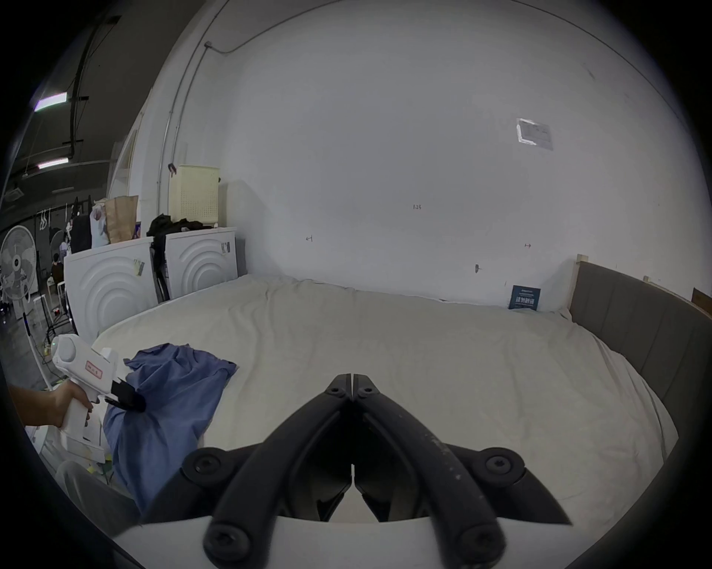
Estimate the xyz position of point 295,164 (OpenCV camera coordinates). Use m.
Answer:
(-0.397, -0.789, 1.194)

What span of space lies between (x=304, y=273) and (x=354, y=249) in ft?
1.281

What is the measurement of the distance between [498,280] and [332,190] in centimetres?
104.9

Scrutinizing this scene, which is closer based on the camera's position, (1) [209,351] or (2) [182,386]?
(2) [182,386]

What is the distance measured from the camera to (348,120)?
100.2 cm

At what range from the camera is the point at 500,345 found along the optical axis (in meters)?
0.559

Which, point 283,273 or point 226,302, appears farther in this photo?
point 283,273

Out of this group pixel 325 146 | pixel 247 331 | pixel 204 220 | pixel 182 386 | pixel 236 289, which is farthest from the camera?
pixel 204 220

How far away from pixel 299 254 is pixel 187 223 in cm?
81.2

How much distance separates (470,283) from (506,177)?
594mm

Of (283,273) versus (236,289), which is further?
(283,273)

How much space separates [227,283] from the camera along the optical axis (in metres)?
1.090

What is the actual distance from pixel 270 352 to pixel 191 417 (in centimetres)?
27.6

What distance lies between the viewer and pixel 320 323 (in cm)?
70.6

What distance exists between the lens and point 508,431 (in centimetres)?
26.5

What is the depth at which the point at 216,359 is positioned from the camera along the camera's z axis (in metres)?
0.437

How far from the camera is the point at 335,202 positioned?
1.162m

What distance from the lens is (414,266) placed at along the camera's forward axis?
1.084m

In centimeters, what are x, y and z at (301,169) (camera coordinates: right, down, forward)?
(-35.1, -74.3, 118.8)

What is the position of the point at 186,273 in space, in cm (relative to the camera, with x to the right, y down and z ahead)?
(-103.3, -7.0, 100.9)

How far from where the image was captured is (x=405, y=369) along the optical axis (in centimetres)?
48.3

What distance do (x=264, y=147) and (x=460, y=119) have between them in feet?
4.299

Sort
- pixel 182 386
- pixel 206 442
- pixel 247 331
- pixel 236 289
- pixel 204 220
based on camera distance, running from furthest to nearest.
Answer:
pixel 204 220, pixel 236 289, pixel 247 331, pixel 182 386, pixel 206 442
